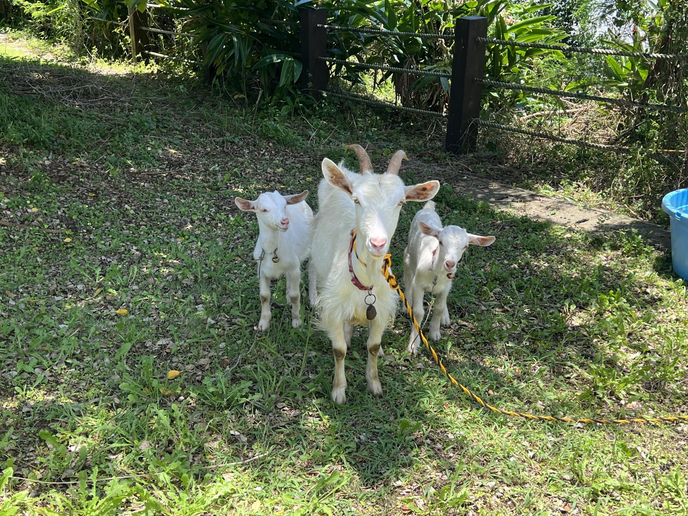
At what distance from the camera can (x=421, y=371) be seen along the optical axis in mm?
3785

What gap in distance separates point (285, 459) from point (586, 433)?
1.69 m

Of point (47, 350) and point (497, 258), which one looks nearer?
point (47, 350)

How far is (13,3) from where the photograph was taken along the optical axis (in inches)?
486

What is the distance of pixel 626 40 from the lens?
6.61m

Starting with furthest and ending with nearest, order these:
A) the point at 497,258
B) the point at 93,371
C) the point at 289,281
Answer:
the point at 497,258
the point at 289,281
the point at 93,371

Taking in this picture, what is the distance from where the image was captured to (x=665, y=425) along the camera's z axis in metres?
3.31

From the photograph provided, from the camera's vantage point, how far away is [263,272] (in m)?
4.08

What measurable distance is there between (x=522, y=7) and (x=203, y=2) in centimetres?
466

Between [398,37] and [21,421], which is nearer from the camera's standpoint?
[21,421]

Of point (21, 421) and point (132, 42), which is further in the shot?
point (132, 42)

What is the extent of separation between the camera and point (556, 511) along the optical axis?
2799 millimetres

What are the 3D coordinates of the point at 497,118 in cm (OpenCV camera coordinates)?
(203, -185, 757)

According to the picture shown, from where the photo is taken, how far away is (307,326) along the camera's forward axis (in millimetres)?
4172

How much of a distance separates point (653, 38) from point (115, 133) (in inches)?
241

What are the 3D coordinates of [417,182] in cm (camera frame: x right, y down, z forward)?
(80, -83, 632)

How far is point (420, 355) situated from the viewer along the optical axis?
396cm

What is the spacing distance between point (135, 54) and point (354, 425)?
8805 mm

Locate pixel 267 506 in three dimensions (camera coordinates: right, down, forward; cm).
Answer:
(-36, 118, 273)

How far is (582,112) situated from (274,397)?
5752mm

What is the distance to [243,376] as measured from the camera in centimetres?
363

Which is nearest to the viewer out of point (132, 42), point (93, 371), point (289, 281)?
point (93, 371)

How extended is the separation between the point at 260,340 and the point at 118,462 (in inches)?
50.7
